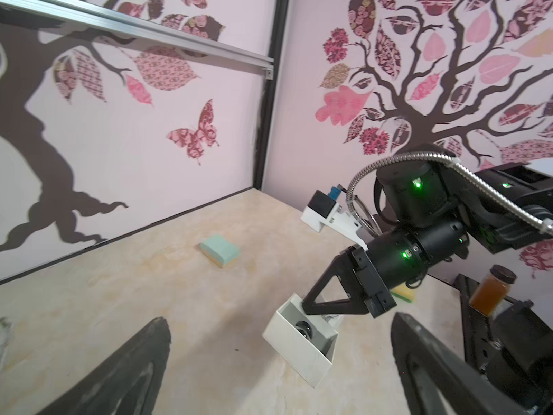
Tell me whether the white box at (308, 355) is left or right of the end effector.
right
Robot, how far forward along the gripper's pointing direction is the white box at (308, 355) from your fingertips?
roughly 78 mm
